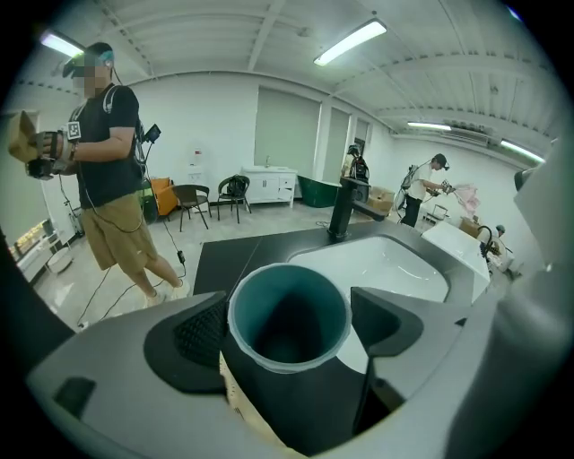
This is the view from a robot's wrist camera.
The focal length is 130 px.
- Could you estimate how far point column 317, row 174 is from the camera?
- That's 3415 mm.
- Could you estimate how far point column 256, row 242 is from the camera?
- That's 380 mm.
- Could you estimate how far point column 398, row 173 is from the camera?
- That's 3952 mm.
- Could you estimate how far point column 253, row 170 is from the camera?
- That's 2220 mm.
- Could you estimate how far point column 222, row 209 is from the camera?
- That's 2510 mm.
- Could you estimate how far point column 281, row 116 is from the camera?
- That's 2469 mm.
